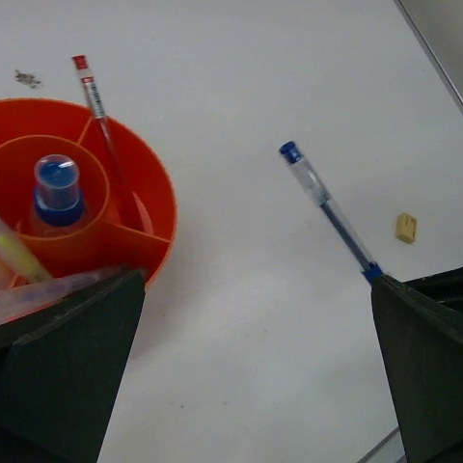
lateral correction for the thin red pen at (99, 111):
Left.
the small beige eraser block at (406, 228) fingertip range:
35.5 cm.
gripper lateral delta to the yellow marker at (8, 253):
12.0 cm to the left.
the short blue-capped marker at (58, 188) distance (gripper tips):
9.4 cm.
